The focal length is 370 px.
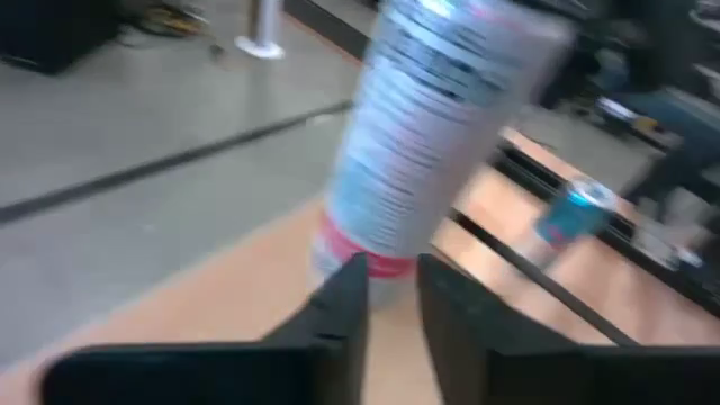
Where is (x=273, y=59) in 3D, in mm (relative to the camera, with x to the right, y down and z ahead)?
(-606, -999, 2466)

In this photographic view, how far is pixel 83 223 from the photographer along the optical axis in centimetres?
126.9

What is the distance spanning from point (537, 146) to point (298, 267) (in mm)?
672

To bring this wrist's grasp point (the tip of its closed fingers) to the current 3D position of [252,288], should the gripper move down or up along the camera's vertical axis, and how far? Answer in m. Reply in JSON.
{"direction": "down", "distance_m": 0.023}

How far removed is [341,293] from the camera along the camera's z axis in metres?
0.077

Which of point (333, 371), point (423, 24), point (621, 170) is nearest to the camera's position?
point (333, 371)

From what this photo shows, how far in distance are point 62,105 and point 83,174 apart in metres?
0.490

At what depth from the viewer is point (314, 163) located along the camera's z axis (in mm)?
1832

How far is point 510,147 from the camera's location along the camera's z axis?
2.168 feet

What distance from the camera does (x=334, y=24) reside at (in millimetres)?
3199

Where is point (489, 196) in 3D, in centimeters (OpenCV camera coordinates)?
(19.8, -1.5, 56.8)

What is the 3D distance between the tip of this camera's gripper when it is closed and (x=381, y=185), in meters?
0.037

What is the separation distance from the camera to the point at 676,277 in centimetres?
53.0

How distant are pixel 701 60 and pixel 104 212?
160.1 cm

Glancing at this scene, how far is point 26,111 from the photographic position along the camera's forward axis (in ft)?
5.093

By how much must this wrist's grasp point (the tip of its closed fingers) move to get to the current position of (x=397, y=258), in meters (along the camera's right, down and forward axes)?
(0.005, 0.003, 0.045)

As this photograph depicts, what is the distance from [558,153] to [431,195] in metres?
3.017

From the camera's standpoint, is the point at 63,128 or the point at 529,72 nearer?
the point at 529,72

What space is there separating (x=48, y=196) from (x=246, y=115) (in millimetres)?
944

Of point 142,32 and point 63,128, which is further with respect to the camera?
point 142,32

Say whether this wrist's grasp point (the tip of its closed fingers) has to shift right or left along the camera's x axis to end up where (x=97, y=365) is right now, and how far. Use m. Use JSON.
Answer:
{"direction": "left", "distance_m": 0.036}

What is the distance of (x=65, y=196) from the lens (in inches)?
52.11

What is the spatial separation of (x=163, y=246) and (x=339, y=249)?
1329 millimetres

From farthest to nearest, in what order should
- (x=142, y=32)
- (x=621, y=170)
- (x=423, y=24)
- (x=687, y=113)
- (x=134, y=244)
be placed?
(x=621, y=170)
(x=142, y=32)
(x=134, y=244)
(x=687, y=113)
(x=423, y=24)

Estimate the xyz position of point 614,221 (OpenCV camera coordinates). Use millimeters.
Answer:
(413, 24, 593)

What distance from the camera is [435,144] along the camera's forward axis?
12.0cm

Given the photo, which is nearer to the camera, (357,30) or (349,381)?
(349,381)
